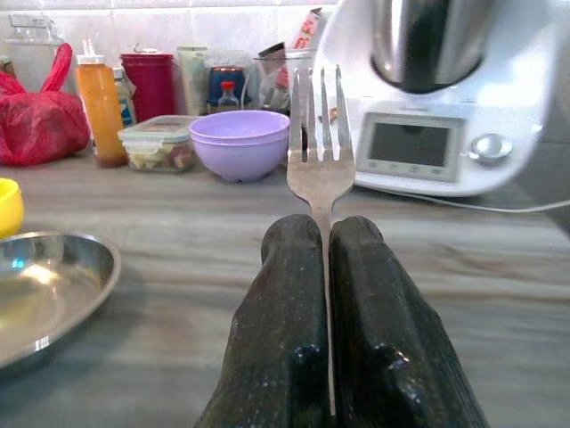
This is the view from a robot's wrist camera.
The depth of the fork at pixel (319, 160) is 126 millimetres.
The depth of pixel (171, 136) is 504 millimetres.
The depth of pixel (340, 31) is 515 millimetres.
